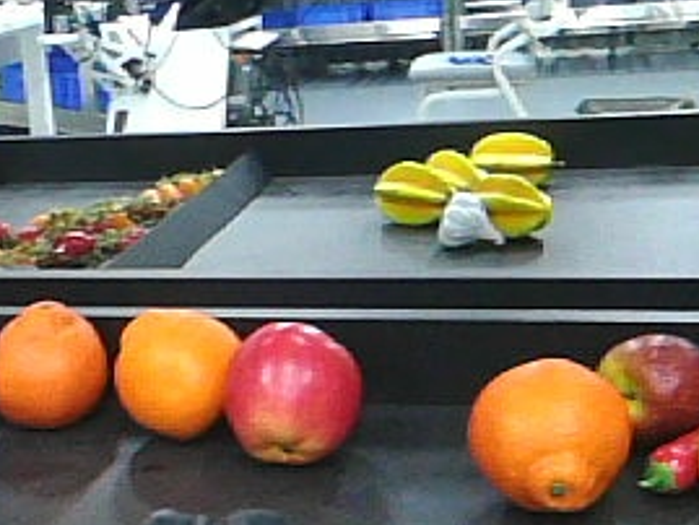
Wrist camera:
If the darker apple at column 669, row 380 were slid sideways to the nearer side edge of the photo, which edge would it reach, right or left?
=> right
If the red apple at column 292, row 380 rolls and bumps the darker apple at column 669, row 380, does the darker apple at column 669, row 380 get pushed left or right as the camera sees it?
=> right
